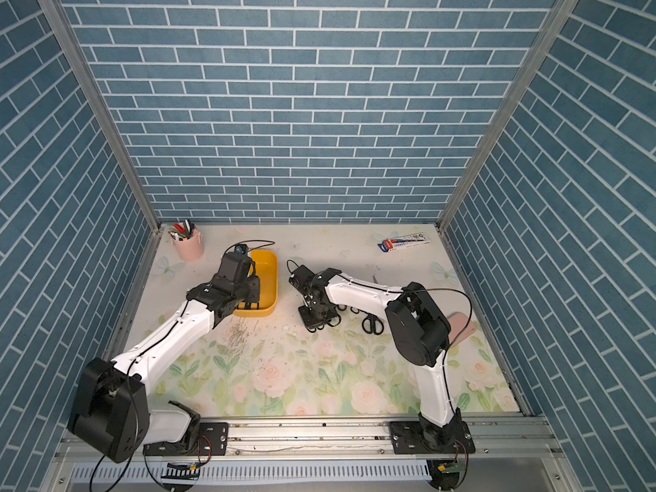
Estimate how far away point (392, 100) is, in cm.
88.9
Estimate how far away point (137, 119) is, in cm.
93.3
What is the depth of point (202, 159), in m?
1.041
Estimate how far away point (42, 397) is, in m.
0.694
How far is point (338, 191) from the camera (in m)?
1.150
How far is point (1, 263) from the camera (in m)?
0.590
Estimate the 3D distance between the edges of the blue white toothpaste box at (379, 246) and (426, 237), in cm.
19.5
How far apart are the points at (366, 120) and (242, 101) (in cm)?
38.4
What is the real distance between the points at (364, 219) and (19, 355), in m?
1.141
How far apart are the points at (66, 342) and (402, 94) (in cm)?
113.3
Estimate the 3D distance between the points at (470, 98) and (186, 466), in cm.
125.9
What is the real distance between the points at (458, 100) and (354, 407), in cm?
92.5
